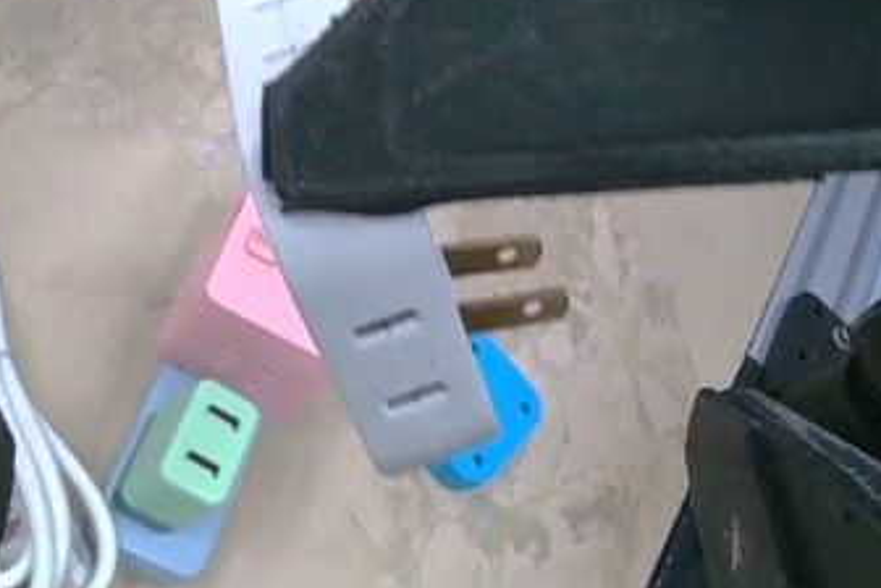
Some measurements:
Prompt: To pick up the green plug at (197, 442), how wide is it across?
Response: about 1.4in

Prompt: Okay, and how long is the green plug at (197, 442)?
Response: about 2.0in

